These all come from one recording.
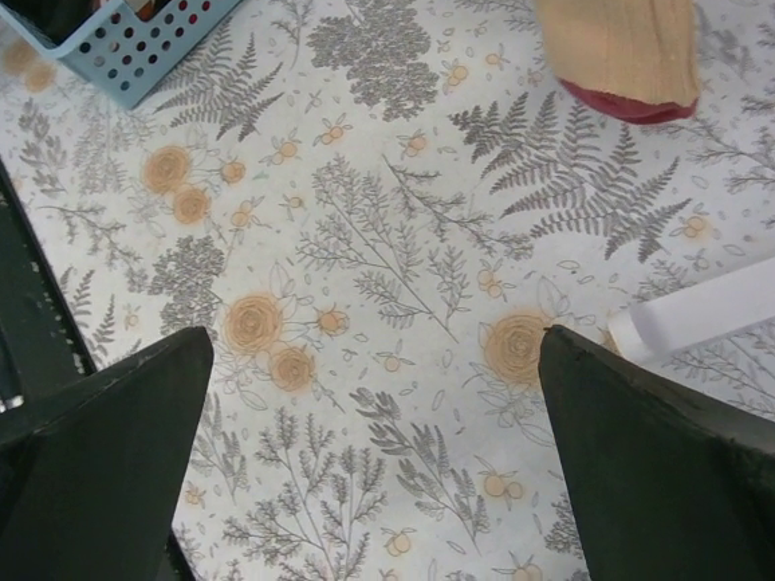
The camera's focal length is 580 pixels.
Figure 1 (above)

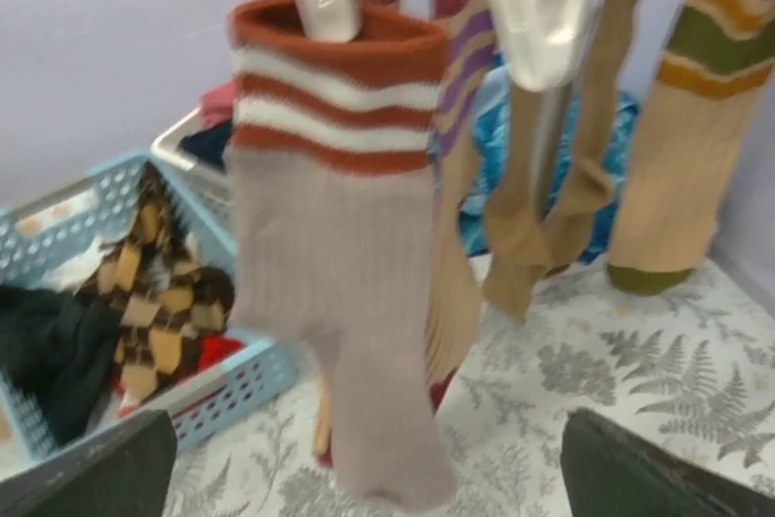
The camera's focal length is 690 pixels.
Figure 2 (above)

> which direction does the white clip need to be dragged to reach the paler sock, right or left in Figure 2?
right
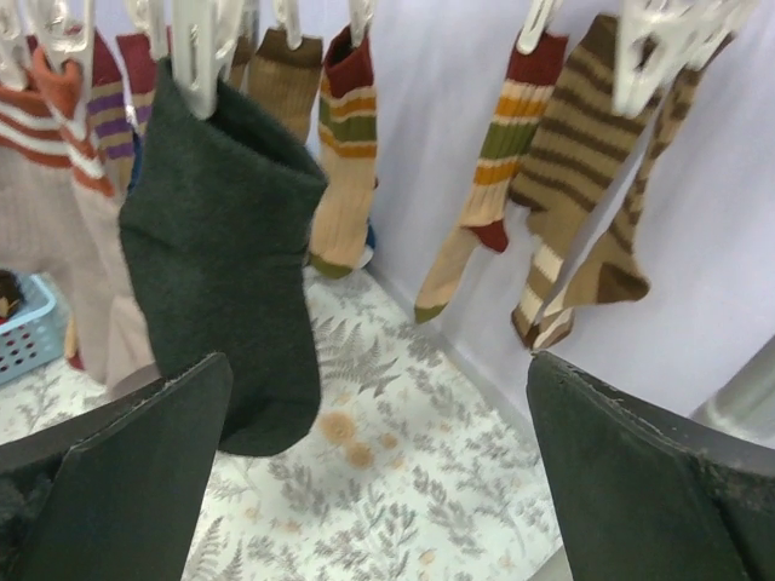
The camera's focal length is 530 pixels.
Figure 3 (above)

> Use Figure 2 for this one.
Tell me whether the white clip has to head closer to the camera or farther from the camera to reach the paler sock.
farther
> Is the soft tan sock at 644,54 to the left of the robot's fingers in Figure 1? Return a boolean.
false
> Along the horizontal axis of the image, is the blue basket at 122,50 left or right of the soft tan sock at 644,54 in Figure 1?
left
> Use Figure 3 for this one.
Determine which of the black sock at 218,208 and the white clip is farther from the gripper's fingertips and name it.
the white clip
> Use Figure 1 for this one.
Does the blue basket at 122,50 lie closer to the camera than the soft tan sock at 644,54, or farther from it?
farther
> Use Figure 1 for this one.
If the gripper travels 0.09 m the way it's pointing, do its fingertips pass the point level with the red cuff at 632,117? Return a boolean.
false
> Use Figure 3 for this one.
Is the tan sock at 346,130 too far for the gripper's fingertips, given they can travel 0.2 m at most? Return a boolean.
true
